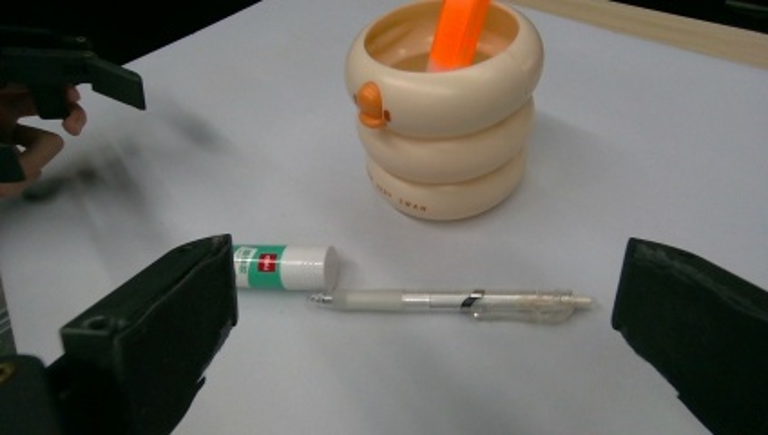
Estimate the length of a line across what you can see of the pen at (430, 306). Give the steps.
True size ~ 14.0 cm
Edges: (319, 306), (591, 306)
Apparent size = 591 - 319 = 272 px
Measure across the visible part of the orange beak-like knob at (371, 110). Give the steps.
True size ~ 2.1 cm
Edges: (363, 85), (377, 128)
Apparent size = sqrt((377 - 363)**2 + (128 - 85)**2) = 45 px
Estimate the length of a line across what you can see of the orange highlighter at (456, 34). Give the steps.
True size ~ 2.2 cm
Edges: (437, 30), (478, 40)
Apparent size = sqrt((478 - 437)**2 + (40 - 30)**2) = 42 px
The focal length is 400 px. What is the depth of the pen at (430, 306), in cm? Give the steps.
Depth = focal length * true size / apparent size = 400 * 14.0 / 272 = 20.6 cm
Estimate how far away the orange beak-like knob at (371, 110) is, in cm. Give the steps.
Depth = focal length * true size / apparent size = 400 * 2.1 / 45 = 18.7 cm
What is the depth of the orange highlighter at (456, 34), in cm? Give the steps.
Depth = focal length * true size / apparent size = 400 * 2.2 / 42 = 21.0 cm
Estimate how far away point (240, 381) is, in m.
0.20
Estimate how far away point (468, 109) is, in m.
0.17
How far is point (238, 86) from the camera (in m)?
0.39
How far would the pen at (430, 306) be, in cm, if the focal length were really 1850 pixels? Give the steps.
Depth = focal length * true size / apparent size = 1850 * 14.0 / 272 = 95.2 cm
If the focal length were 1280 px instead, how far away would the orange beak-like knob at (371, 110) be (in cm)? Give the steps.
Depth = focal length * true size / apparent size = 1280 * 2.1 / 45 = 59.7 cm
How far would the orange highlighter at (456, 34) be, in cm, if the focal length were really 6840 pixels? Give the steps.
Depth = focal length * true size / apparent size = 6840 * 2.2 / 42 = 358.3 cm
